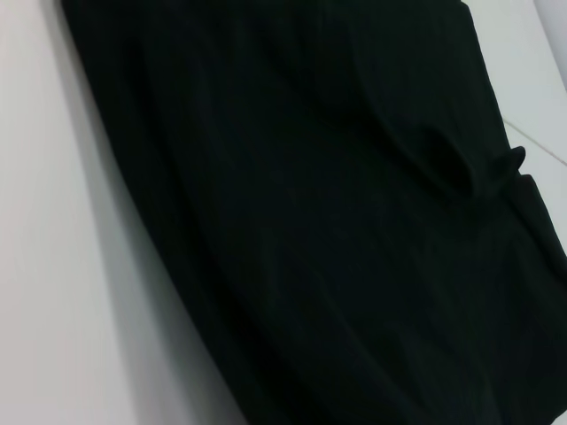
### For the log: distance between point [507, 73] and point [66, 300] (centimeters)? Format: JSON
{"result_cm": 62.2}

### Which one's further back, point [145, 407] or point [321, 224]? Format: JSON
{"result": "point [321, 224]"}

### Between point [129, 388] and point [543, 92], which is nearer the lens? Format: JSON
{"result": "point [129, 388]"}

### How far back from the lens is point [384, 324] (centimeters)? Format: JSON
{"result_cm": 28.7}

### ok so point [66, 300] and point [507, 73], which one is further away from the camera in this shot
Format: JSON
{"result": "point [507, 73]"}

